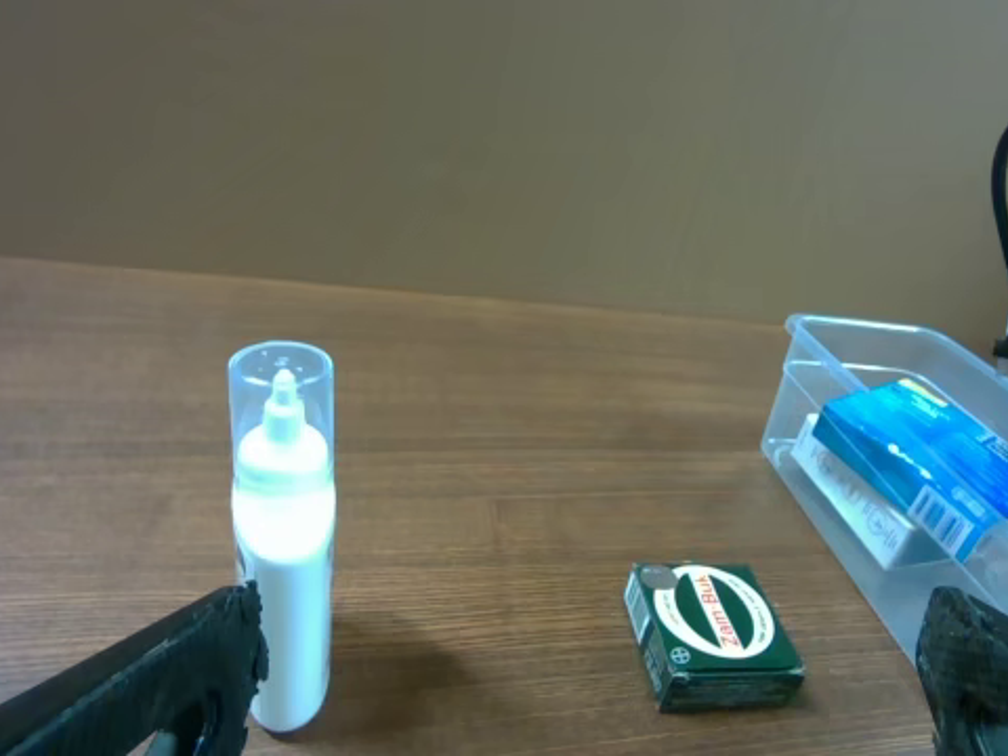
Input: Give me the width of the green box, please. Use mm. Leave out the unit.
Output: 65
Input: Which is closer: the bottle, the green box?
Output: bottle
